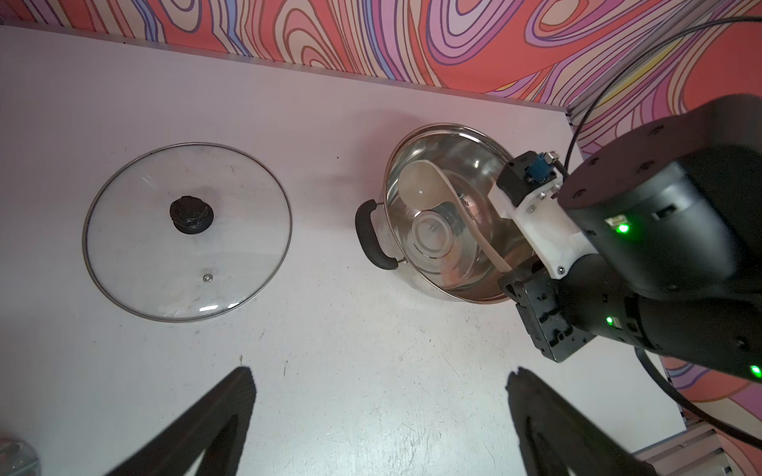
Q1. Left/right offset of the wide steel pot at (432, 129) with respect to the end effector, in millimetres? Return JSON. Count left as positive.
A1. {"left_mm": -76}

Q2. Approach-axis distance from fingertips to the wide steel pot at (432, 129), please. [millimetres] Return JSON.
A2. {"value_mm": 362}

